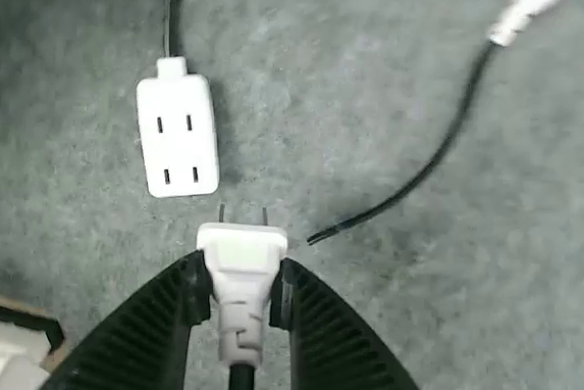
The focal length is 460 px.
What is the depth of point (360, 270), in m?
0.240
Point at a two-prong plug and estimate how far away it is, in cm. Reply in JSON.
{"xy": [240, 247], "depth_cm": 12.6}
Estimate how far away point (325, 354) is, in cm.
9.4
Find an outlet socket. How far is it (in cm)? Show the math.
Location: (177, 137)
Endpoints: (169, 57), (184, 195)
Span in the image = sqrt((184 - 169)**2 + (195 - 57)**2) = 139 px
Actual span ~ 5.7 cm
Depth = focal length * actual span / span in the image = 460 * 5.7 / 139 = 18.9 cm
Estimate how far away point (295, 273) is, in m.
0.124
